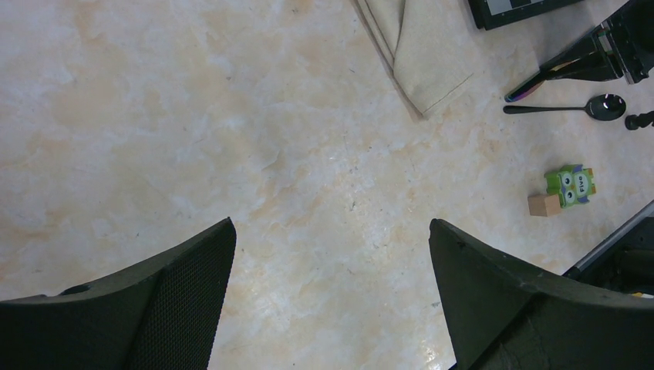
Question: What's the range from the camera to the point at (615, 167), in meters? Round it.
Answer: The camera is 0.50 meters from the point at (615, 167).

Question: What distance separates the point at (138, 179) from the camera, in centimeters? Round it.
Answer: About 29 centimeters from the camera.

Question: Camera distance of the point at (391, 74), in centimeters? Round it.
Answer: 38 centimeters.

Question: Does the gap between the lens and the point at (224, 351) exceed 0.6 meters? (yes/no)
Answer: no

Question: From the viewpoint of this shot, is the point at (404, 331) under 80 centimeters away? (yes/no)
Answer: yes

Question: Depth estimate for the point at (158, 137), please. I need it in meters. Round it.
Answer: 0.30 meters, roughly.

